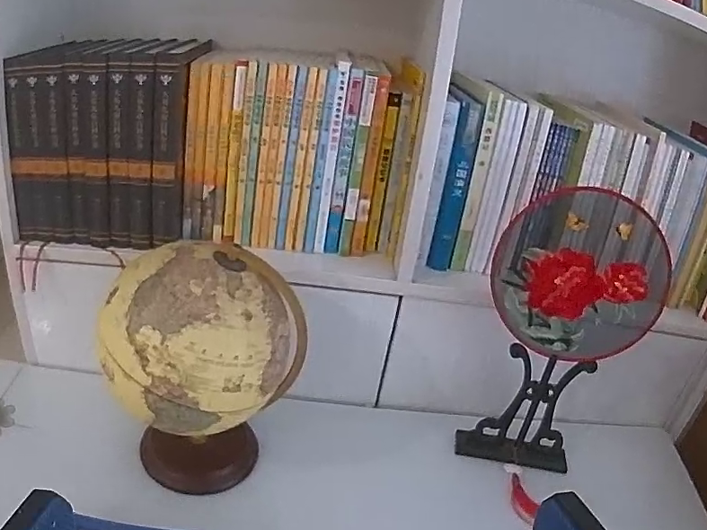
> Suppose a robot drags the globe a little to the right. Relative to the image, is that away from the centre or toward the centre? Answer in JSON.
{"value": "toward the centre"}
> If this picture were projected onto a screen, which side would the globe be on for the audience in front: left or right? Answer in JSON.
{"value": "left"}
